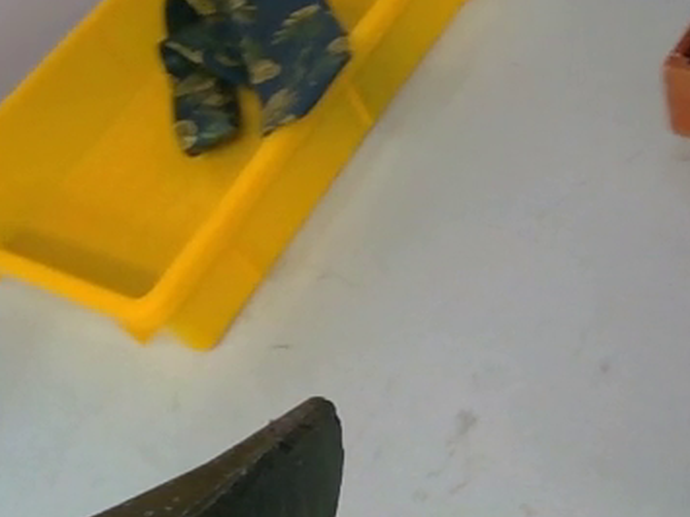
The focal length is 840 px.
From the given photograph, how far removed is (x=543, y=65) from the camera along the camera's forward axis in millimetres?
525

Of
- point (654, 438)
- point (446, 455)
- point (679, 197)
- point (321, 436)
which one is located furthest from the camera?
point (679, 197)

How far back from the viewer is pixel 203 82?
629 millimetres

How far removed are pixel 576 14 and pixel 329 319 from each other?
26.1cm

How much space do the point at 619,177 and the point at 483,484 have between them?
0.187 metres

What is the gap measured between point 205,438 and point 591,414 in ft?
0.670

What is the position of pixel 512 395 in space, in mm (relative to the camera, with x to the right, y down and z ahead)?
(80, 65, 390)

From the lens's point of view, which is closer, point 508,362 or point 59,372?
point 508,362

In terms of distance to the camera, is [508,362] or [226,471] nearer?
[226,471]

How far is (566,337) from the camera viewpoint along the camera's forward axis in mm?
396

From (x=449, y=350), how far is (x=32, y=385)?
0.859ft

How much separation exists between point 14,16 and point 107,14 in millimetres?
169

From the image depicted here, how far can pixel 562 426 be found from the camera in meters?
0.368

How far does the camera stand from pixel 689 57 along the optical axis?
1.380 feet

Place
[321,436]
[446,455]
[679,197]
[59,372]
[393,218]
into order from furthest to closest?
[59,372] → [393,218] → [679,197] → [446,455] → [321,436]

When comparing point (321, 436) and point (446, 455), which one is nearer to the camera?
point (321, 436)

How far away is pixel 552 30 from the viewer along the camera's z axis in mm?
543

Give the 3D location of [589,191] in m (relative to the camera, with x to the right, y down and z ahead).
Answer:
(0.134, -0.037, 0.446)

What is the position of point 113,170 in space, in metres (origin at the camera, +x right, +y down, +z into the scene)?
(-0.156, -0.060, 0.639)

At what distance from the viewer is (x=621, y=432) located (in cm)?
35.4

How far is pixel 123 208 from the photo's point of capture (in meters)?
0.606

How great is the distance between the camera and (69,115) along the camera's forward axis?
2.134 feet

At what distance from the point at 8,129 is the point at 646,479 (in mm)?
482
